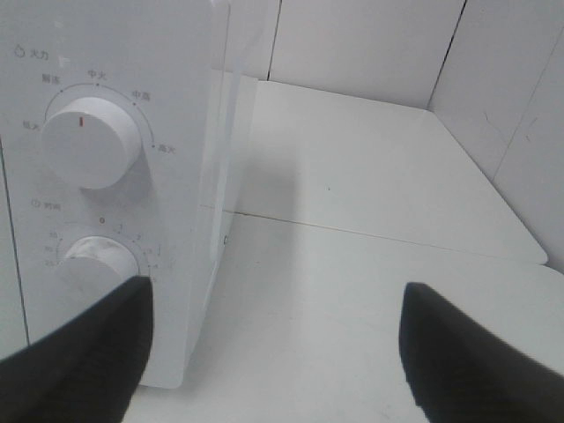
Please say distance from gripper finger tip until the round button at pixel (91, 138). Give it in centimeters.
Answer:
Around 11.3 centimeters, I'd say.
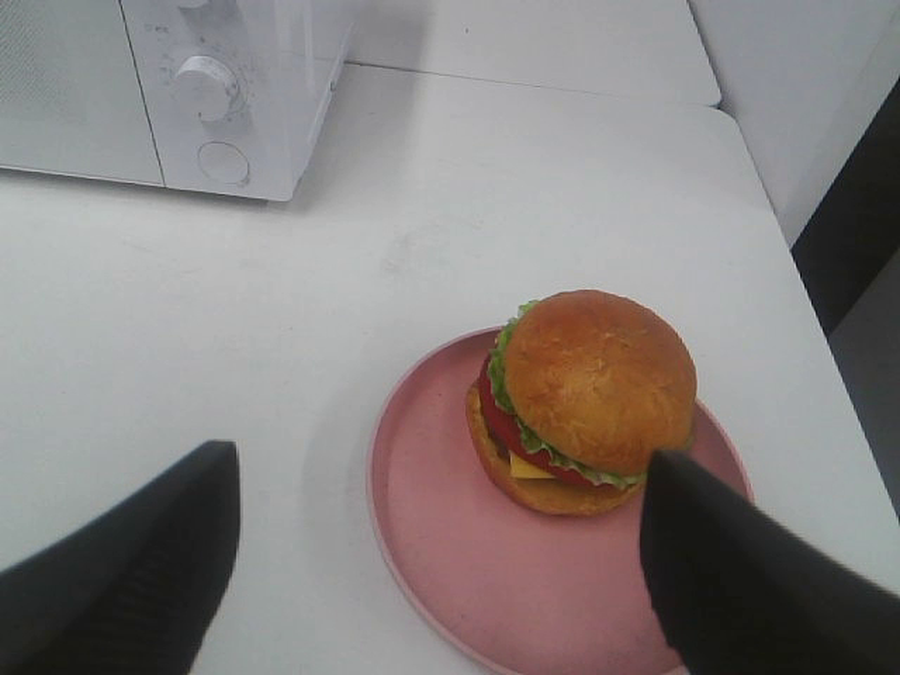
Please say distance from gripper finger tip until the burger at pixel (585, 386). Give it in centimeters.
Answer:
Around 20.3 centimeters, I'd say.
